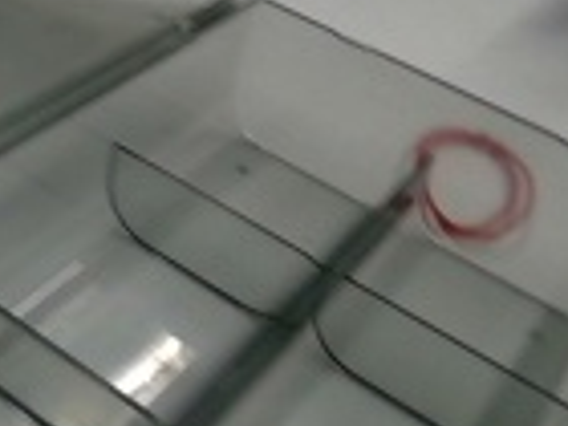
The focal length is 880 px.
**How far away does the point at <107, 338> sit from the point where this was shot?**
About 199 mm

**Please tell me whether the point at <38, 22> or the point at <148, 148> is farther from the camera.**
The point at <38, 22>

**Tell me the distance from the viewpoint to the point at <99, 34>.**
About 299 mm

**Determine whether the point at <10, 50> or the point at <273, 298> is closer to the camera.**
The point at <273, 298>

